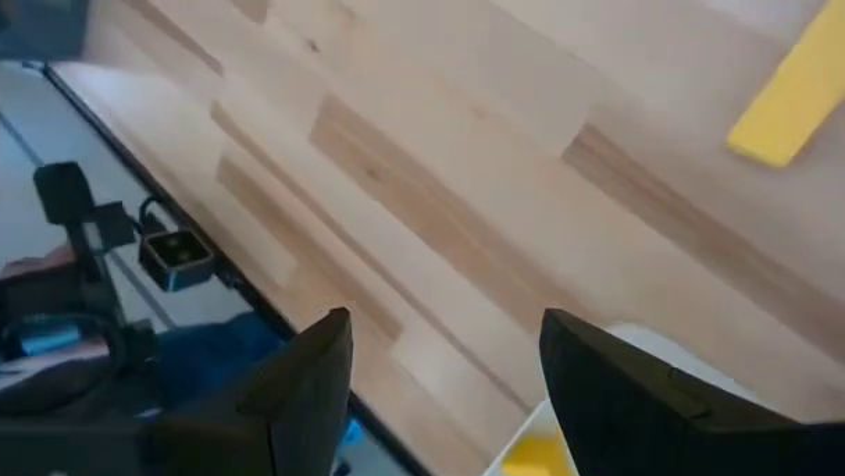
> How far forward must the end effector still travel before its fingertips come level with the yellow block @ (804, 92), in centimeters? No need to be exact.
9 centimeters forward.
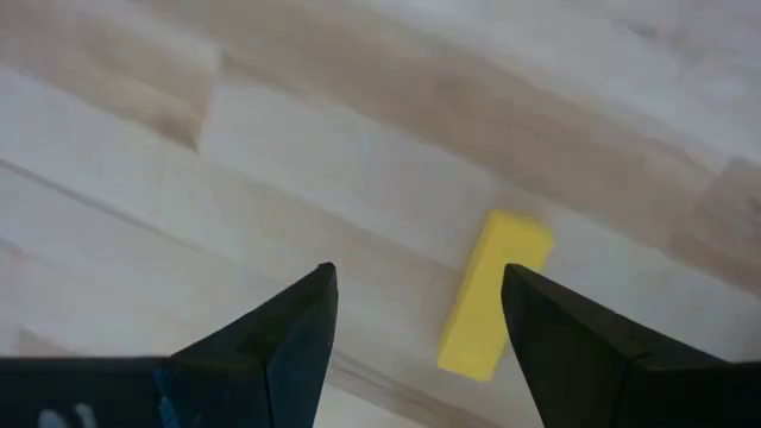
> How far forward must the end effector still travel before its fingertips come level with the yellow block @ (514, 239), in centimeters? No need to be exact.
4 centimeters forward.
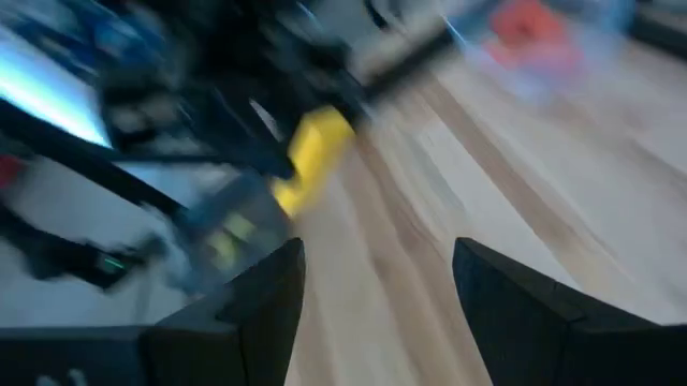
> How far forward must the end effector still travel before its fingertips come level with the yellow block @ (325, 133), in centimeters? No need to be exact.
10 centimeters forward.
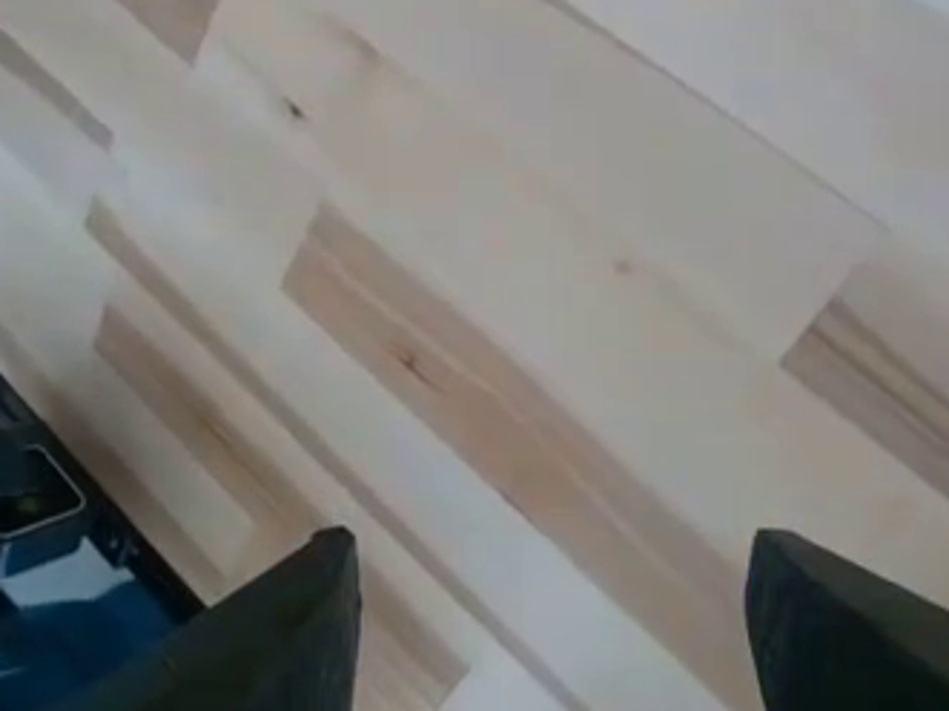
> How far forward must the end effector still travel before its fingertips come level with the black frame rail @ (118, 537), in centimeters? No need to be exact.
27 centimeters forward.
